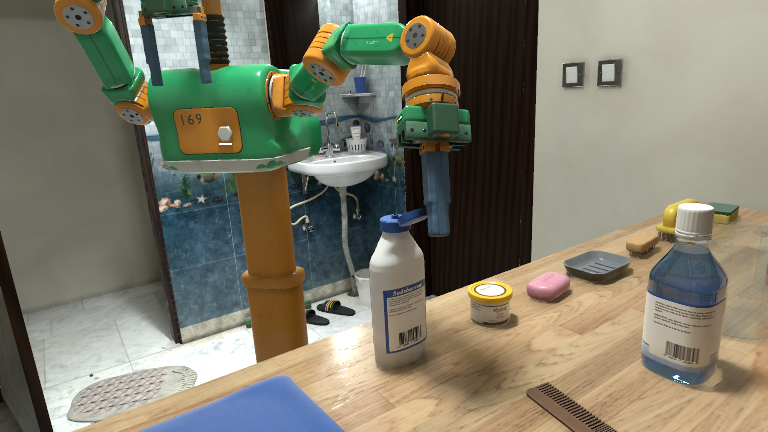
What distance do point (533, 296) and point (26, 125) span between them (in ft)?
10.730

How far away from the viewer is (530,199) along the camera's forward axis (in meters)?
2.022

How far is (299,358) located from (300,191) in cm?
220.5

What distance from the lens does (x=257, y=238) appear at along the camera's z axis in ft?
3.907

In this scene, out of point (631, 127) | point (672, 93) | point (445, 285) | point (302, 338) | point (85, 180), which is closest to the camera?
point (302, 338)

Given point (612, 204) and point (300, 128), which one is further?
point (612, 204)

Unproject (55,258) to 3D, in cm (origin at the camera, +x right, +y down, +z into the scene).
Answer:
(-213.3, 27.6, 313.1)

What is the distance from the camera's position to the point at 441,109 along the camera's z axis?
0.539m

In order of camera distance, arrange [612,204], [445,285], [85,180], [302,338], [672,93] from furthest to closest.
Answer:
[85,180] > [445,285] > [612,204] > [672,93] > [302,338]

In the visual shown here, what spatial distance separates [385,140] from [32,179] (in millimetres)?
2203

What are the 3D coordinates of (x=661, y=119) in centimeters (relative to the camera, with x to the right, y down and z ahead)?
(88.6, -30.8, 153.9)

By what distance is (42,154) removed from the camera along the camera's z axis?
2992 mm

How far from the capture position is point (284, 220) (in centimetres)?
117.9

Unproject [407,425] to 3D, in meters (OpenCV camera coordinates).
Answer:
(0.027, 0.237, 0.546)

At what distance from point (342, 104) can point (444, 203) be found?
2.453 meters

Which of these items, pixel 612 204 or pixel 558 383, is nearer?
pixel 558 383

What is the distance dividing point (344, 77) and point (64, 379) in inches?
94.45

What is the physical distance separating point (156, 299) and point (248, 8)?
1958 mm

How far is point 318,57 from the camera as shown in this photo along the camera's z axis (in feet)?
2.311

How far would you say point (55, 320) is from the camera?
297.4cm

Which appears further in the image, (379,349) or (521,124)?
(521,124)

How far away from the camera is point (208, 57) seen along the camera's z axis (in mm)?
805

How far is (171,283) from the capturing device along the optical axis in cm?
250.9
